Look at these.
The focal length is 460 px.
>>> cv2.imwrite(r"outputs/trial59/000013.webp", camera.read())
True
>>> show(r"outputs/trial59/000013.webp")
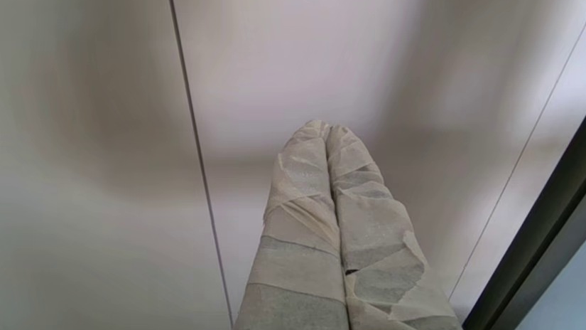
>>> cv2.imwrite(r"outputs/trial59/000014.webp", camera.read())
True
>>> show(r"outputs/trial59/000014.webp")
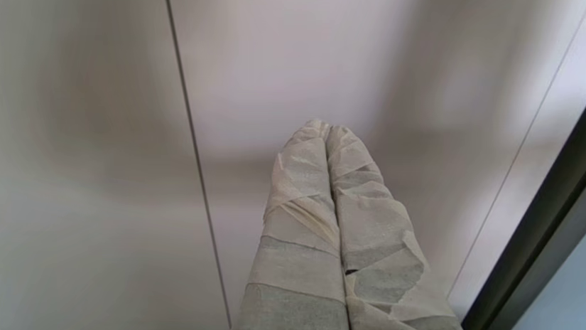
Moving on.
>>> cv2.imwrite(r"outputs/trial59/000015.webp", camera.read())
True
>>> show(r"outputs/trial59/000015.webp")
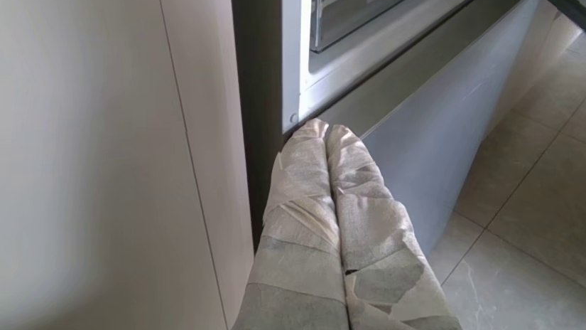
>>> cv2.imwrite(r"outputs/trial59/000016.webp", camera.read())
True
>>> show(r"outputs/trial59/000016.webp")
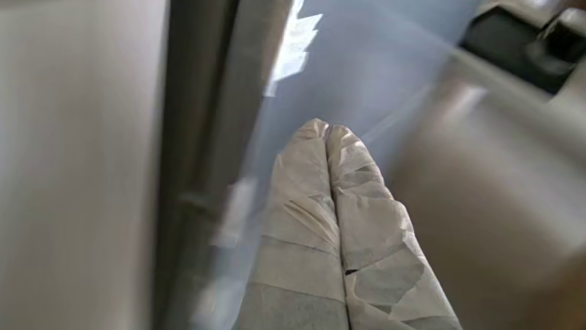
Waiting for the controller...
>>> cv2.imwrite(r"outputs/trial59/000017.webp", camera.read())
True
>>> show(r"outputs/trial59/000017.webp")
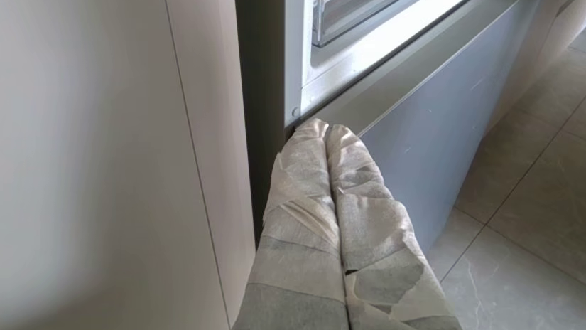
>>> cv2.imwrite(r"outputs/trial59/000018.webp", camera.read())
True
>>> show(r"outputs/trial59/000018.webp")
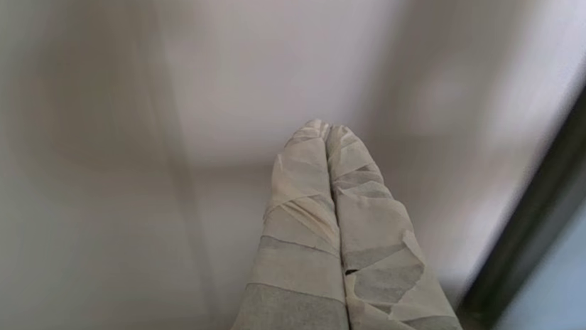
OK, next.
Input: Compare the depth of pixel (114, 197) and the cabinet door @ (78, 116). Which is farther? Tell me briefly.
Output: Pixel (114, 197) is deeper.
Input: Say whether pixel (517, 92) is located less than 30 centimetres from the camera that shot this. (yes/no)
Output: no
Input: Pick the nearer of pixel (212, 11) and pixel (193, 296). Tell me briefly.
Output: Pixel (212, 11) is nearer.
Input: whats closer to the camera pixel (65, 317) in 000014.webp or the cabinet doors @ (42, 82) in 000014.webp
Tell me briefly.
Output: The cabinet doors @ (42, 82) in 000014.webp, I think.
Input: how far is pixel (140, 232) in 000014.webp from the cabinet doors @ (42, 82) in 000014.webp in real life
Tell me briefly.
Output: approx 28.8 centimetres
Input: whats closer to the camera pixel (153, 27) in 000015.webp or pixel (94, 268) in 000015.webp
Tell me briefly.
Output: pixel (153, 27) in 000015.webp
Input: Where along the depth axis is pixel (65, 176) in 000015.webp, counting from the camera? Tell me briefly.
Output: Maybe 31.6 centimetres.
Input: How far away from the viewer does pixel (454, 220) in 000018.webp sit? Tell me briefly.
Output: It's roughly 73.1 centimetres from the lens.
